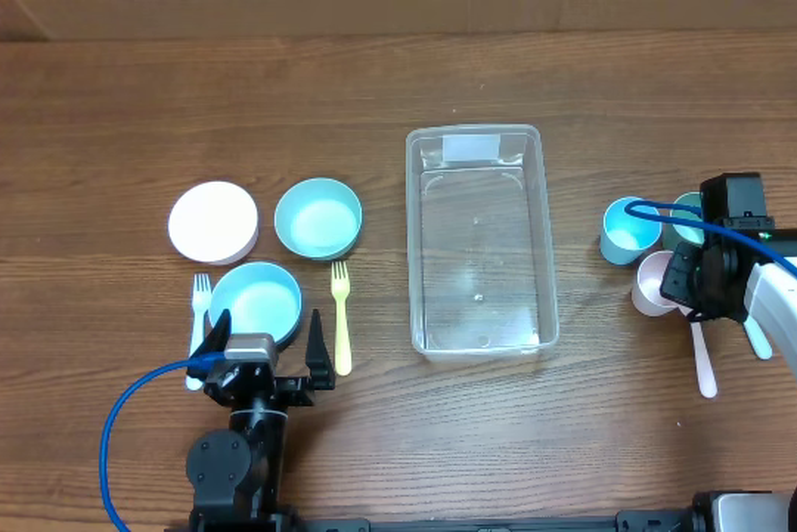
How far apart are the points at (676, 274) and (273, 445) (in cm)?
48.3
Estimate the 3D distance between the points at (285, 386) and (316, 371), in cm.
3.9
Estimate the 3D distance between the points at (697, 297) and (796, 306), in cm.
23.4
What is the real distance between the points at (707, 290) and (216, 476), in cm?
51.8
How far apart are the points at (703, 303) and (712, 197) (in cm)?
13.8
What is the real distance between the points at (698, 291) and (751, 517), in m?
0.24
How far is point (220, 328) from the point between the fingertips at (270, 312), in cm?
5.6
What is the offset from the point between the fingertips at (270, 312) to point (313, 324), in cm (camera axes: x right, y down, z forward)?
5.3, 1.1, -2.3
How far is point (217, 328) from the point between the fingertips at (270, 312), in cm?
5.9
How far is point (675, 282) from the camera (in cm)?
78.5
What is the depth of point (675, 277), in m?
0.79
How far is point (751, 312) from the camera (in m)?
0.60
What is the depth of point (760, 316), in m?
0.58
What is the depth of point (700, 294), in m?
0.75
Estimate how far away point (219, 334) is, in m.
0.73
